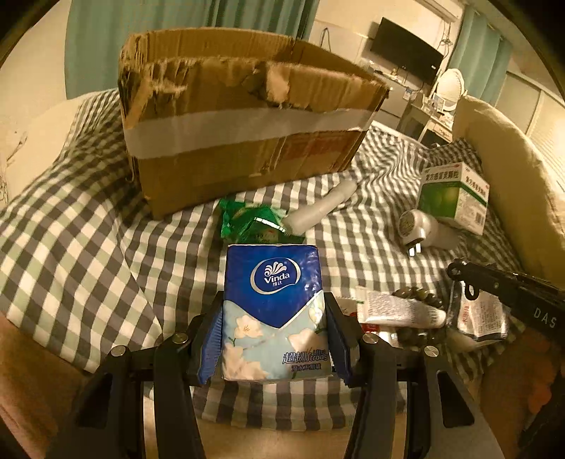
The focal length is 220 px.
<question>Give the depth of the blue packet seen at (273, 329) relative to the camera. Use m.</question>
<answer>Roughly 0.095m from the viewpoint.</answer>
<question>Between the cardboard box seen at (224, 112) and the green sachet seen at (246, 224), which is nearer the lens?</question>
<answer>The cardboard box is in front.</answer>
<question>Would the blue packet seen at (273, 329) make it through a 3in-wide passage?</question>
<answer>Yes</answer>
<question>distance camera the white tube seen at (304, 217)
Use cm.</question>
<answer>The white tube seen at (304, 217) sits about 20.0cm away.</answer>
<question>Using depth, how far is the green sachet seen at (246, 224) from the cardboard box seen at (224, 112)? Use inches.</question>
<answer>Best guess: 3.2in.</answer>
